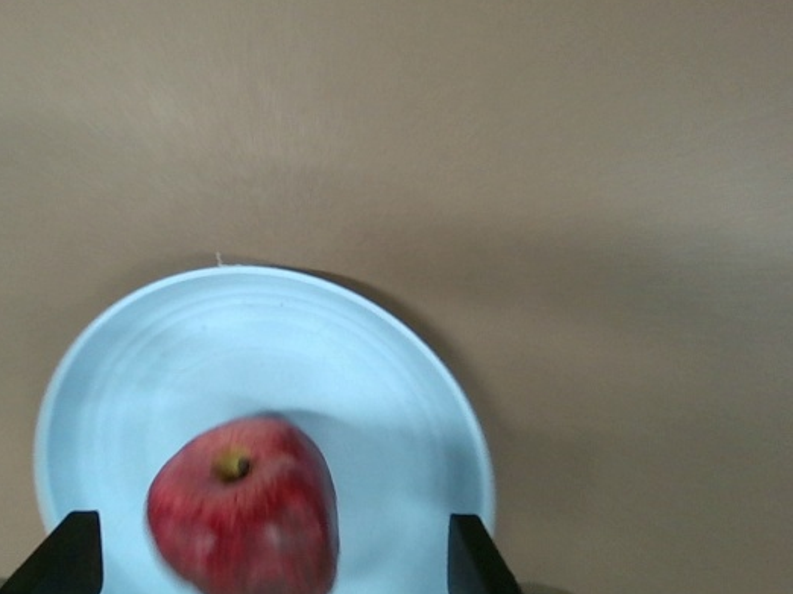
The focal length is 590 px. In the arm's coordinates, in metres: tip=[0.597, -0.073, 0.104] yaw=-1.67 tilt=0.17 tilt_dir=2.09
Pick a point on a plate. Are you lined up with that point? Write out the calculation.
Plate: pixel (201, 333)
Where the gripper would land: (303, 468)
Gap right in the image ≈ -0.050 m
Gap up in the image ≈ 0.041 m
Image right, in the arm's axes = (cos(yaw), sin(yaw)) = (cos(-1.67), sin(-1.67)) = (-0.099, -0.995)
Image up, in the arm's axes = (-sin(yaw), cos(yaw)) = (0.995, -0.099)
Move = gap right × image right + gap up × image up = -0.050 × (-0.099, -0.995) + 0.041 × (0.995, -0.099) = (0.046, 0.046) m
Goal = tip + move = (0.597, -0.073) + (0.046, 0.046) = (0.643, -0.027) m
Length of the move = √(0.046² + 0.046²) = 0.065 m
Lined up (within 0.02 m)? 0.065 ≥ 0.02, so no
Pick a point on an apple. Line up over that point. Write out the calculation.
Apple: pixel (246, 515)
Where the gripper would land: (303, 468)
Gap right in the image ≈ -0.017 m
Gap up in the image ≈ -0.010 m
Image right, in the arm's axes = (cos(yaw), sin(yaw)) = (cos(-1.67), sin(-1.67)) = (-0.099, -0.995)
Image up, in the arm's axes = (-sin(yaw), cos(yaw)) = (0.995, -0.099)
Move = gap right × image right + gap up × image up = -0.017 × (-0.099, -0.995) + (-0.010) × (0.995, -0.099) = (-0.008, 0.018) m
Goal = tip + move = (0.597, -0.073) + (-0.008, 0.018) = (0.589, -0.055) m
Length of the move = √((-0.008)² + 0.018²) = 0.01970 m
Lined up to begin with (within 0.02 m)? 0.01970 < 0.02, so yes
